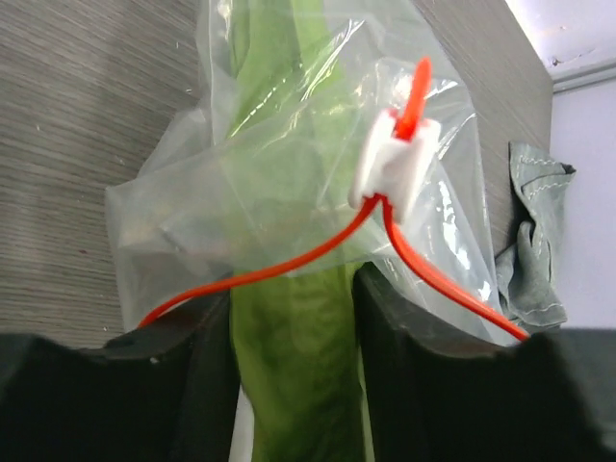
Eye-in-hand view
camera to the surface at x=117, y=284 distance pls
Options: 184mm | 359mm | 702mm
184mm
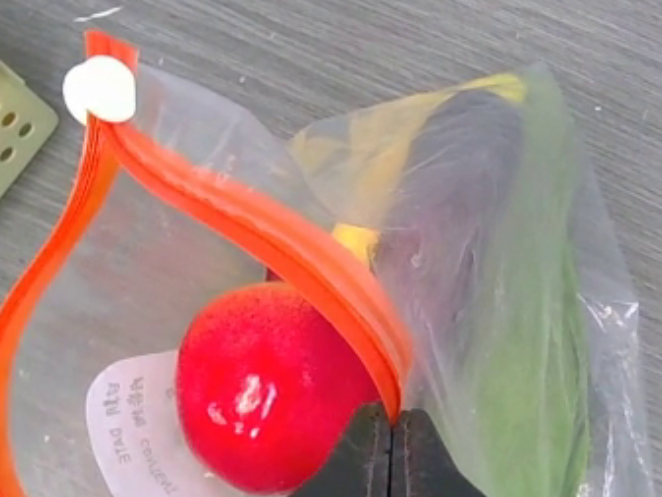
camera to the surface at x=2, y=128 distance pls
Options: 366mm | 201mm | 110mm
366mm
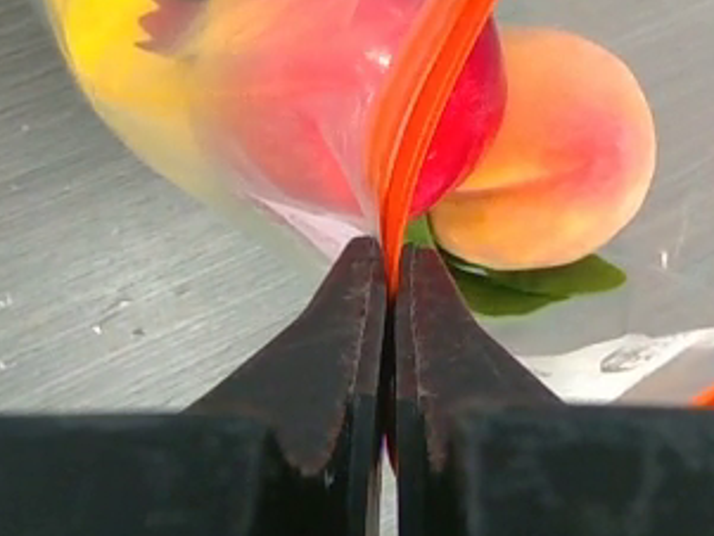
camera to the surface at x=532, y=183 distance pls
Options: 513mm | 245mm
245mm
